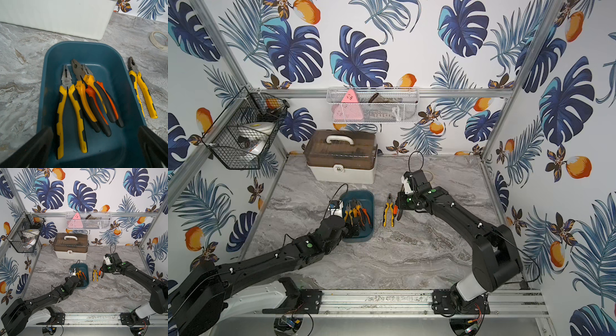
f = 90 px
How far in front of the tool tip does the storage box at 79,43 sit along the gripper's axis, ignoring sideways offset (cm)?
About 16.1 centimetres.
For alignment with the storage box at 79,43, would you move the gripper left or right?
Left.
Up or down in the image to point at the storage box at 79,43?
Up.
